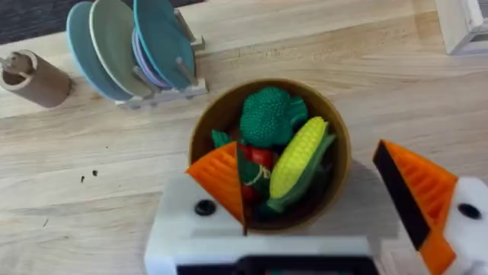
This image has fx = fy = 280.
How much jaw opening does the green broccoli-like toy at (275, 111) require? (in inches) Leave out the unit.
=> 1.9
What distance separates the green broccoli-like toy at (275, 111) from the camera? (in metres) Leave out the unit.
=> 0.235
